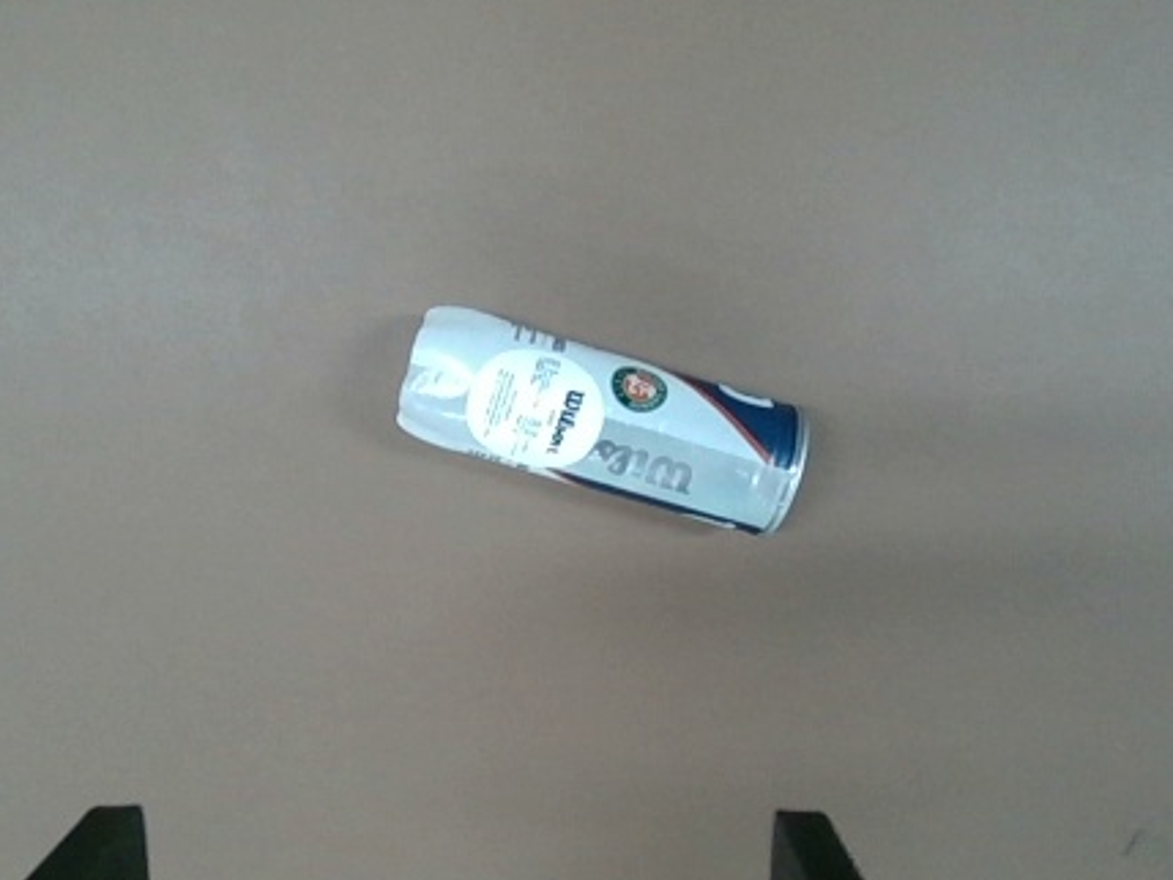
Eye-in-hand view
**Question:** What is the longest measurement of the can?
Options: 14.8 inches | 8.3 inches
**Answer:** 8.3 inches

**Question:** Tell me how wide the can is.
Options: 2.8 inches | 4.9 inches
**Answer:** 2.8 inches

